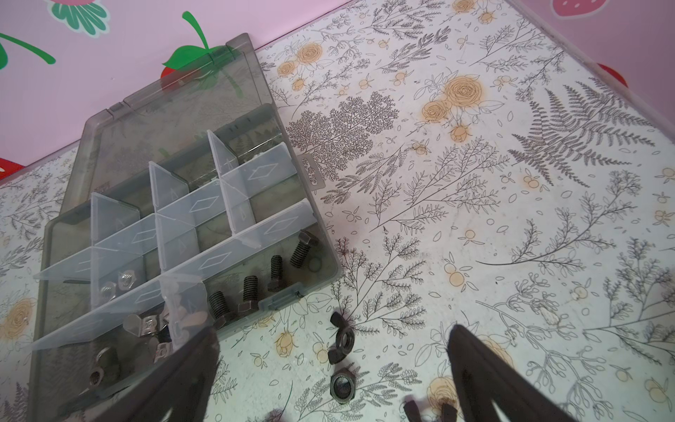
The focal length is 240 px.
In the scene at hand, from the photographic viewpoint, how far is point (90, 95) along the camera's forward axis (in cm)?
38.0

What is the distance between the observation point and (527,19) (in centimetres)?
29.7

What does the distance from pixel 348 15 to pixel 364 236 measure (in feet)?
1.078

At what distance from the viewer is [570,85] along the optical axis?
0.256 metres

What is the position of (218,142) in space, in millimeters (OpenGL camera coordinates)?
(-130, 67, -268)

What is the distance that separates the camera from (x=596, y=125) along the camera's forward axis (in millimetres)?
237

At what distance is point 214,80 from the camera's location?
378mm

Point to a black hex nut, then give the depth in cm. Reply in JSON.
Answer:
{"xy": [343, 383], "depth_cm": 20.3}

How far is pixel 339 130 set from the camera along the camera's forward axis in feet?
0.974

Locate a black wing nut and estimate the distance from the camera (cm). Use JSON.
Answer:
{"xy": [340, 338], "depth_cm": 20.3}

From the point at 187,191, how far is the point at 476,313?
13.52 inches

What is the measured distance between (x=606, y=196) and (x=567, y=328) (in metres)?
0.119

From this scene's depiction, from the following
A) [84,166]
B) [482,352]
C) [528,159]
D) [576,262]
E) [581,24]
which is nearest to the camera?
[482,352]

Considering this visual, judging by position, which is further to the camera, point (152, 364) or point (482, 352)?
point (152, 364)

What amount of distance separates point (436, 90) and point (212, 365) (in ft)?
1.059

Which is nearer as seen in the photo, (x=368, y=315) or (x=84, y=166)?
(x=368, y=315)

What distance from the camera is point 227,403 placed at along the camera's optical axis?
22.0cm

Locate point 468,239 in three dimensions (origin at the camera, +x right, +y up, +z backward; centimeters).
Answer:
(12.9, -3.0, -22.5)

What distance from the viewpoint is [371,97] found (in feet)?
0.998

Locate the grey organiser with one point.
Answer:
(323, 256)
